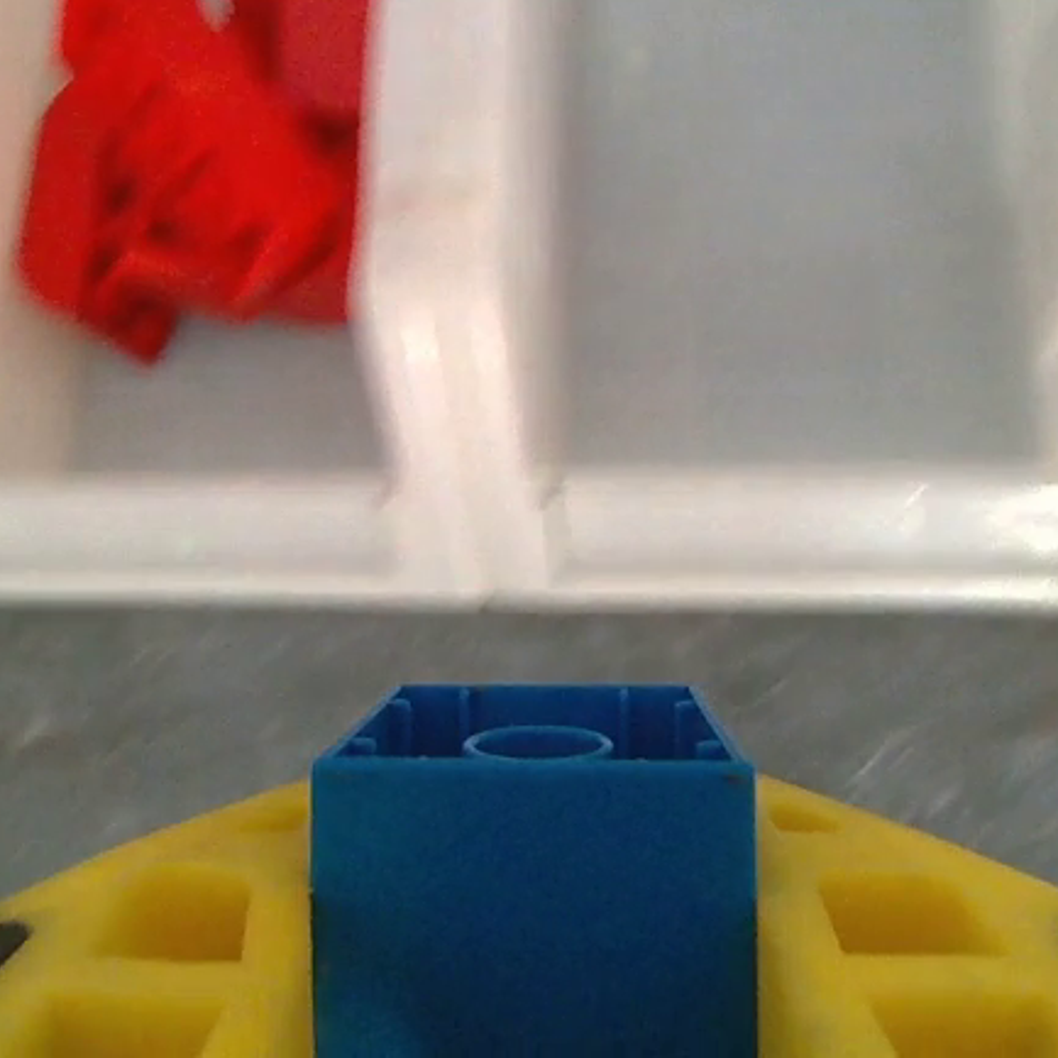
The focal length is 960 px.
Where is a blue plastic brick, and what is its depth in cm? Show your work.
Pixel: (536, 851)
Endpoints: (313, 872), (753, 872)
Apparent size = 753 - 313 = 440 px
Real size ≈ 3.1 cm
Distance = focal length × real size / apparent size = 960 × 3.1 / 440 = 6.8 cm
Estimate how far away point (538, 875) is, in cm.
6.7
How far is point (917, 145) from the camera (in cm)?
21.6
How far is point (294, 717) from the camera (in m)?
0.210
